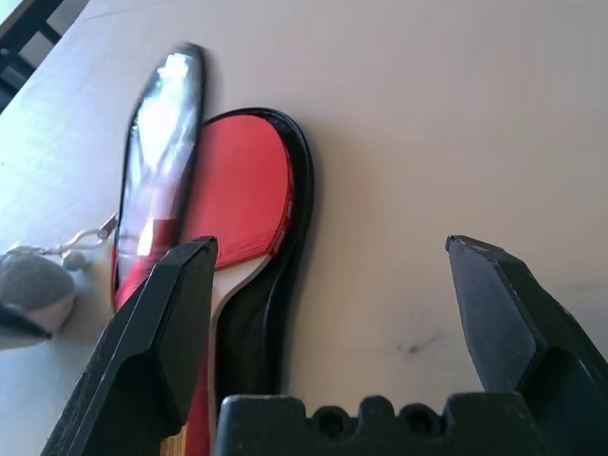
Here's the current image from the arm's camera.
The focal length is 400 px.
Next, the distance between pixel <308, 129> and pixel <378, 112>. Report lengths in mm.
59

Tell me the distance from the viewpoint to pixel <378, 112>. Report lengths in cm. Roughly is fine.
31

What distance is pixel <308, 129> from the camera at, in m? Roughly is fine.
0.33

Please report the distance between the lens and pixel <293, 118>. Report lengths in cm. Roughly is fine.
35

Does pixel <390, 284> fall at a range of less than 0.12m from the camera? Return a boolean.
False

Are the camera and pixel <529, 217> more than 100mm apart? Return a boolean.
True

